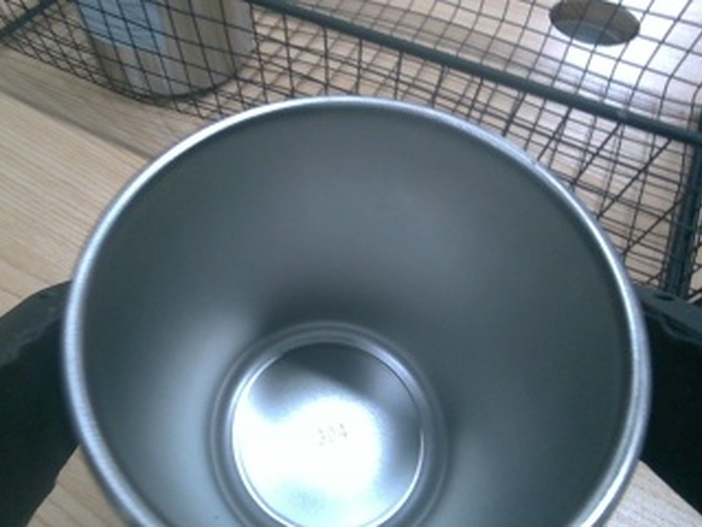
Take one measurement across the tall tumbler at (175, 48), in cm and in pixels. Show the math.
Real size ~ 7.8 cm
Endpoints: (95, 48), (251, 48)
Size in pixels = 251 - 95 = 156 px
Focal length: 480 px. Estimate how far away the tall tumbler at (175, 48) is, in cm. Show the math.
Depth = focal length * real size / size in pixels = 480 * 7.8 / 156 = 24.0 cm
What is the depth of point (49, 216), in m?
0.210
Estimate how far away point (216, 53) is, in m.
0.234
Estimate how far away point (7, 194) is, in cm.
21.7
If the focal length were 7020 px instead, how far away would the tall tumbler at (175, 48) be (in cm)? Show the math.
Depth = focal length * real size / size in pixels = 7020 * 7.8 / 156 = 351.0 cm
